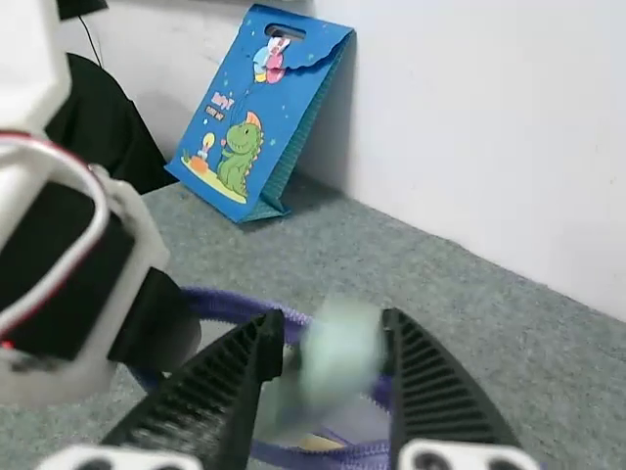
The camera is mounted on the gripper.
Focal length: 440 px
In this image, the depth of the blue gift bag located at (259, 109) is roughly 22.4 in.
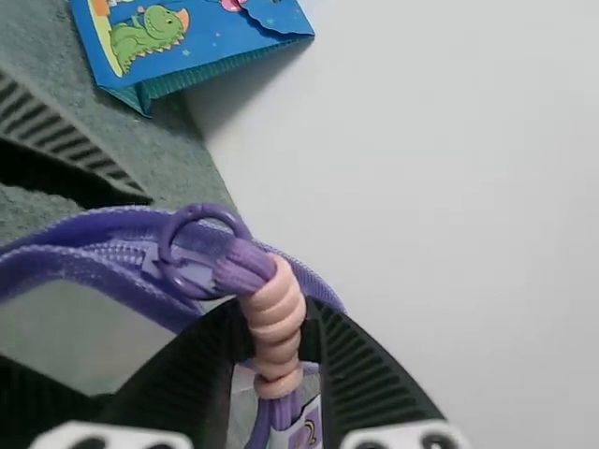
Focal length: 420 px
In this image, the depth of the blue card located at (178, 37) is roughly 20.2 in.
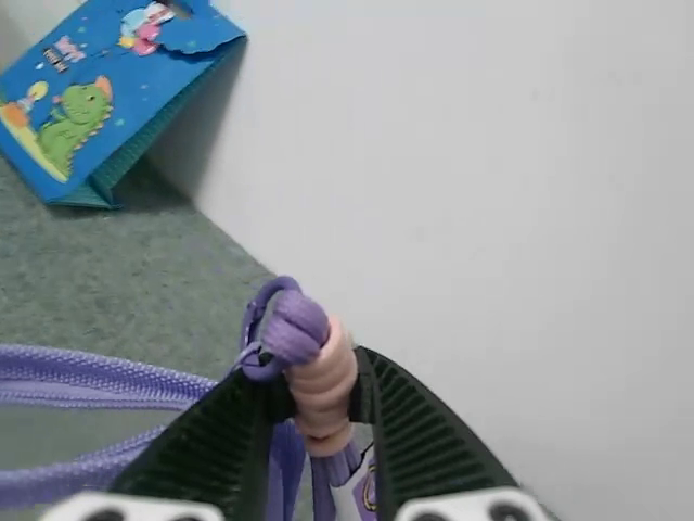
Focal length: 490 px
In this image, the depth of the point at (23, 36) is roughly 31.1 in.
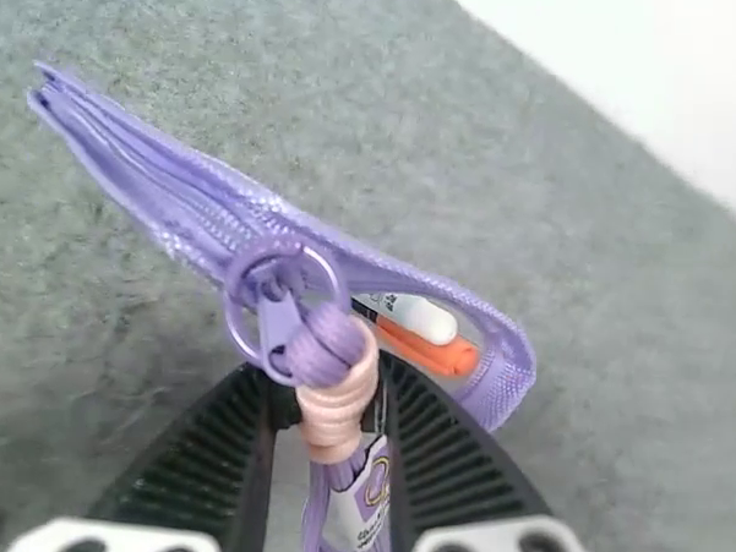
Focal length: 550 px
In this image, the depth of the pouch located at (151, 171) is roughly 5.1 in.
